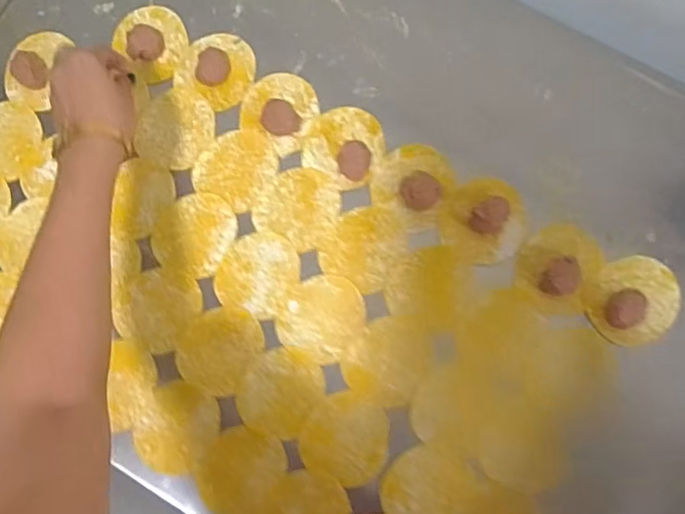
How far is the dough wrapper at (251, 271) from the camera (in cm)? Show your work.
Edge pixels: (281, 237), (234, 308)
Physical size ~ 8.4 cm
Size in pixels = sqrt((281 - 234)**2 + (308 - 237)**2) = 85 px
Focal length ~ 570 px
Distance from the camera = focal length * physical size / size in pixels = 570 * 8.4 / 85 = 56.3 cm
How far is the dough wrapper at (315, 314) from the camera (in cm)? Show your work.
Edge pixels: (343, 278), (307, 354)
Physical size ~ 8.1 cm
Size in pixels = sqrt((343 - 307)**2 + (354 - 278)**2) = 84 px
Distance from the camera = focal length * physical size / size in pixels = 570 * 8.1 / 84 = 55.0 cm
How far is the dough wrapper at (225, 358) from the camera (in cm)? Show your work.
Edge pixels: (243, 311), (193, 387)
Physical size ~ 8.8 cm
Size in pixels = sqrt((243 - 193)**2 + (387 - 311)**2) = 91 px
Distance from the camera = focal length * physical size / size in pixels = 570 * 8.8 / 91 = 55.1 cm
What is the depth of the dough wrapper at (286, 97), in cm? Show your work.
Edge pixels: (303, 78), (262, 140)
Physical size ~ 7.5 cm
Size in pixels = sqrt((303 - 262)**2 + (140 - 78)**2) = 74 px
Distance from the camera = focal length * physical size / size in pixels = 570 * 7.5 / 74 = 57.8 cm
